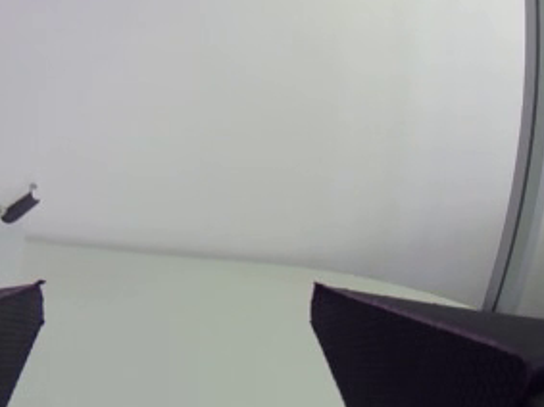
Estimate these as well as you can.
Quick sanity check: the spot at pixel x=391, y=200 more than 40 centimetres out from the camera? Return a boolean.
true

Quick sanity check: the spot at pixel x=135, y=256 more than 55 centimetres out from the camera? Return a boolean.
true

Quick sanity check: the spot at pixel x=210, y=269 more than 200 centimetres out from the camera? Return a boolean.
false

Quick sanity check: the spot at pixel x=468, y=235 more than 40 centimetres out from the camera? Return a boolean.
true

